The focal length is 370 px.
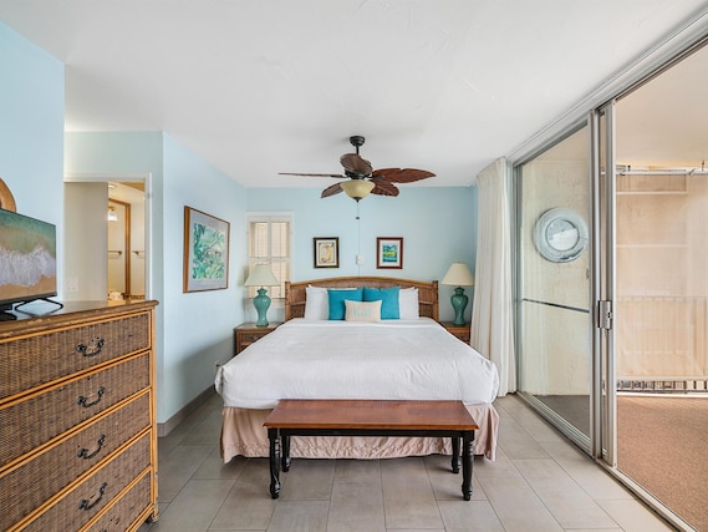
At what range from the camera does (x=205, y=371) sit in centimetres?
399

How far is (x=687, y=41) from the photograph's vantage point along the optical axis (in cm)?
187

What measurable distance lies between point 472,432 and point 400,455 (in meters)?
0.67

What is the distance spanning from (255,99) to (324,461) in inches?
101

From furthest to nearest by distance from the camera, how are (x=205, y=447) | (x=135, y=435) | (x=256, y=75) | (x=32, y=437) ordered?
(x=205, y=447)
(x=256, y=75)
(x=135, y=435)
(x=32, y=437)

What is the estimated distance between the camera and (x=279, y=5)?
1.66 meters

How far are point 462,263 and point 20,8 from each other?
458cm

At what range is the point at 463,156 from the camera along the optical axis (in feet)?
12.7

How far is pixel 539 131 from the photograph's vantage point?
3.16 metres

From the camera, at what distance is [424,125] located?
2999mm

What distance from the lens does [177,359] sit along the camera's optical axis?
134 inches

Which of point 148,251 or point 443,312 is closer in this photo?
point 148,251

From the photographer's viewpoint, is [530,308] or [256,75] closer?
[256,75]

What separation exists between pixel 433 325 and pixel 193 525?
284cm

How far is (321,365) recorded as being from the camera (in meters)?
2.62

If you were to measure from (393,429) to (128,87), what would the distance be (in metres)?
2.68

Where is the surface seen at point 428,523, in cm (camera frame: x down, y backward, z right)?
(139, -200, 40)

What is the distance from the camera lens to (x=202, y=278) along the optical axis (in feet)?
12.8

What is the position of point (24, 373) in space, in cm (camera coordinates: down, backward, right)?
(35, -123, -107)

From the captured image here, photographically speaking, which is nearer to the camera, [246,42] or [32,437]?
[32,437]

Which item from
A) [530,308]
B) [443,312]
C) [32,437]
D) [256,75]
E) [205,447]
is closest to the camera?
[32,437]

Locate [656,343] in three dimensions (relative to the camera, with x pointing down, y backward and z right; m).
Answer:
(0.77, -3.68, 3.03)

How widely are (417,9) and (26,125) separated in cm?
203
